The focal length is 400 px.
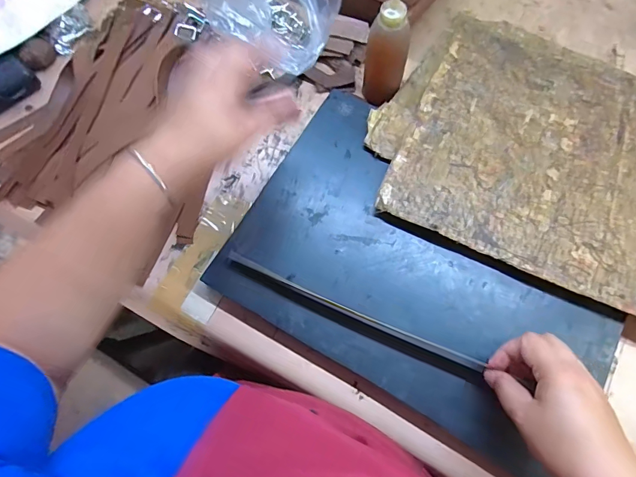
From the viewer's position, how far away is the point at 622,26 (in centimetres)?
56.6

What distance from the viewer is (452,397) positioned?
15.34 inches

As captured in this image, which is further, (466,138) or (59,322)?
(466,138)

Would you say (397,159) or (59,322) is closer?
(59,322)

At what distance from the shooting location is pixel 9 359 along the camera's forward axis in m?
0.268

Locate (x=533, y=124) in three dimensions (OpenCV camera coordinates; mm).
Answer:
(263, -138, 490)

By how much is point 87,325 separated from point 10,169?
0.304 metres

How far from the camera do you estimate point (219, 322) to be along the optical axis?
1.464 ft

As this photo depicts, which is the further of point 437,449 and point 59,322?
point 437,449

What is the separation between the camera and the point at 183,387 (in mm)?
277

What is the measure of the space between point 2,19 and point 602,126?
769mm

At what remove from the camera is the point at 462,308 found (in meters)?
0.421

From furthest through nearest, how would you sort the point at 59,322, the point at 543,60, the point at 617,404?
1. the point at 543,60
2. the point at 617,404
3. the point at 59,322

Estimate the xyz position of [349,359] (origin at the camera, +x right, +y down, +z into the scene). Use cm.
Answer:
(3.1, 12.0, 39.8)

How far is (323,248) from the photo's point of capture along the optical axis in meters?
0.447

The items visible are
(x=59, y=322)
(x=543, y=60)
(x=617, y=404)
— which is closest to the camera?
(x=59, y=322)

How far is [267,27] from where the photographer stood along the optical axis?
0.556 metres

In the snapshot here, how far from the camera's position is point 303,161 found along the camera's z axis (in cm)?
48.3

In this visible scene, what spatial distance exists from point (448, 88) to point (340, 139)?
0.156 meters

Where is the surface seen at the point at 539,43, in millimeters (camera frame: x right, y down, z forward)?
(303, -267, 550)

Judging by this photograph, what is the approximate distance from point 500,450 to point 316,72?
0.485 m

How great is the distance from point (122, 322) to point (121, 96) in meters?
0.870

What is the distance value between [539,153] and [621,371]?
24.9 cm
